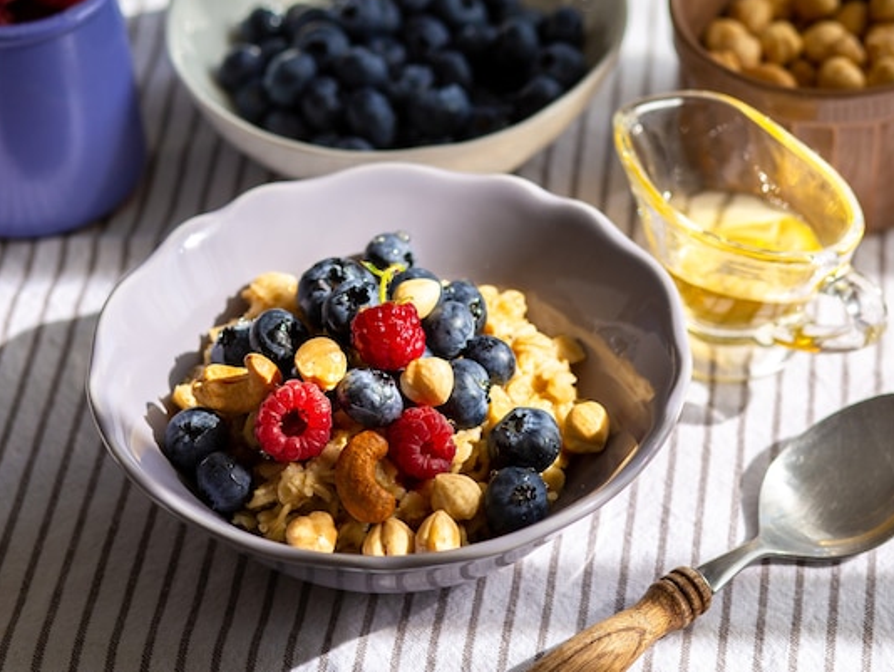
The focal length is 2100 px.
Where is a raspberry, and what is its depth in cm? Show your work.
Pixel: (293, 421)
Edge pixels: (273, 458), (315, 386)
Size in the image = √((315 − 273)² + (458 − 386)²) = 83 px
Actual size ≈ 2.1 cm
Distance from the camera = focal length × actual size ÷ size in the image = 2100 × 2.1 ÷ 83 = 53.1 cm
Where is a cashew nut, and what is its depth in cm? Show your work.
Pixel: (364, 478)
Edge pixels: (359, 434), (370, 523)
Size in the image = √((370 − 359)² + (523 − 434)²) = 90 px
Actual size ≈ 2.3 cm
Distance from the camera = focal length × actual size ÷ size in the image = 2100 × 2.3 ÷ 90 = 53.7 cm
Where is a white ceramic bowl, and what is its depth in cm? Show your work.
Pixel: (446, 245)
Edge pixels: (94, 346), (682, 320)
Size in the image = √((682 − 94)² + (346 − 320)²) = 589 px
Actual size ≈ 16.9 cm
Distance from the camera = focal length × actual size ÷ size in the image = 2100 × 16.9 ÷ 589 = 60.3 cm
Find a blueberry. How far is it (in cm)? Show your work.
Pixel: (193, 438)
Edge pixels: (169, 460), (218, 414)
Size in the image = √((218 − 169)² + (460 − 414)²) = 67 px
Actual size ≈ 1.8 cm
Distance from the camera = focal length × actual size ÷ size in the image = 2100 × 1.8 ÷ 67 = 56.4 cm
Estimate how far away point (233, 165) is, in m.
0.73
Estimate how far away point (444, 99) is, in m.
0.69
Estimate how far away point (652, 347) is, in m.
0.58
